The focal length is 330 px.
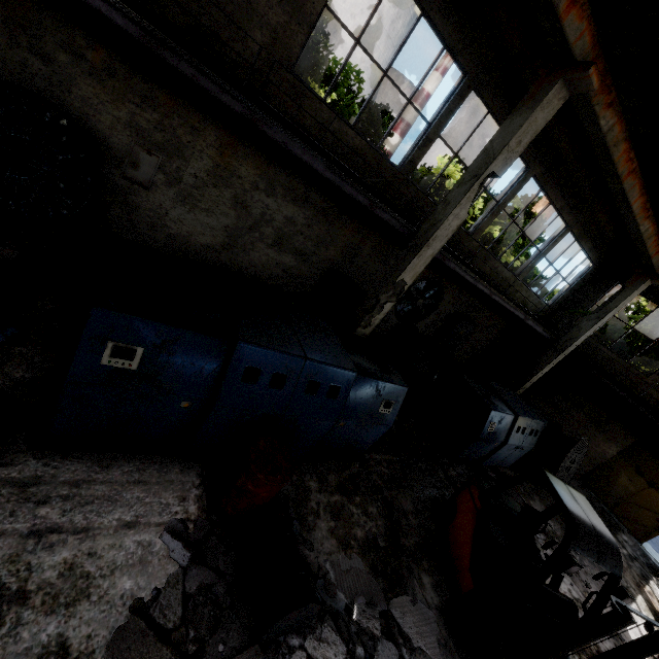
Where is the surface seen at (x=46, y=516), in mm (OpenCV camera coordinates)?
(-2749, 1818, 3205)

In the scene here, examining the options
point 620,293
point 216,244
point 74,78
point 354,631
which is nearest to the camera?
point 354,631

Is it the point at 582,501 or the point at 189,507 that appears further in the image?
the point at 582,501

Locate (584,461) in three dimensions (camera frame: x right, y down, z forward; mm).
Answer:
(11287, 5860, 14594)

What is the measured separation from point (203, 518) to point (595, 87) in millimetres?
9209

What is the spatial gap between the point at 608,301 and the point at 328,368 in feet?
44.0

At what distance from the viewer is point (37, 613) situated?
271cm

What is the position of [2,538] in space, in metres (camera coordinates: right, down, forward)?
(-2.90, 1.85, 2.92)

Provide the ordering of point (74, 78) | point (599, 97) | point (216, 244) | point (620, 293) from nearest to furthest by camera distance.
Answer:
point (74, 78)
point (599, 97)
point (216, 244)
point (620, 293)

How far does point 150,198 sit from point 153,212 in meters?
0.33

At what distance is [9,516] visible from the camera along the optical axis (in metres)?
3.05

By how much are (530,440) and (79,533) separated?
448 inches

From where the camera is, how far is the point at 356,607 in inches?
168

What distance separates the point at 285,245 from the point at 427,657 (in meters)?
8.77

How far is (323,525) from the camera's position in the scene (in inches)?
196

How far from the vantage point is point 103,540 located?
3.32 meters

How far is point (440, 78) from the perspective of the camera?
257 feet

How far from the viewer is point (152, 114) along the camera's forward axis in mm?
6555

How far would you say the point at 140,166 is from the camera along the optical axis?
7.00 m

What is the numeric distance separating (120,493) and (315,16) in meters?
8.72

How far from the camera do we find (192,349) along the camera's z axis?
385cm

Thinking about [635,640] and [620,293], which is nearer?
[635,640]

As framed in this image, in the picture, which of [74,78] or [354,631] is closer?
[354,631]
